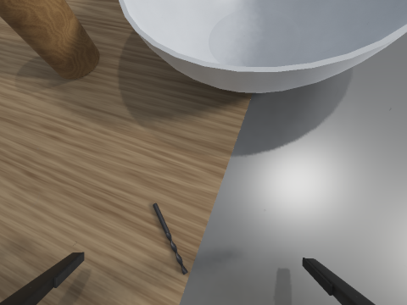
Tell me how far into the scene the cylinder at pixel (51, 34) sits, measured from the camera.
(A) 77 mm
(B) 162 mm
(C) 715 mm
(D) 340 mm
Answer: B
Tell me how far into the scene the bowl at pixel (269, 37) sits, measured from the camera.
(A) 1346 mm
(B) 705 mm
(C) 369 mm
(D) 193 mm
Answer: D
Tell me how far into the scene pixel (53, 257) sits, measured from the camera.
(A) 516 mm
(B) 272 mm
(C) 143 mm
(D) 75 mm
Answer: C
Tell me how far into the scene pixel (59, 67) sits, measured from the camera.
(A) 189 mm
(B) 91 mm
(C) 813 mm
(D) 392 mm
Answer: A
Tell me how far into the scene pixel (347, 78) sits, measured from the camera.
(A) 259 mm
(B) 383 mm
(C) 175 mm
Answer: C
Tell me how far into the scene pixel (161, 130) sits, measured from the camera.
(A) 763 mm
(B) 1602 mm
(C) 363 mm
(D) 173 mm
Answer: D
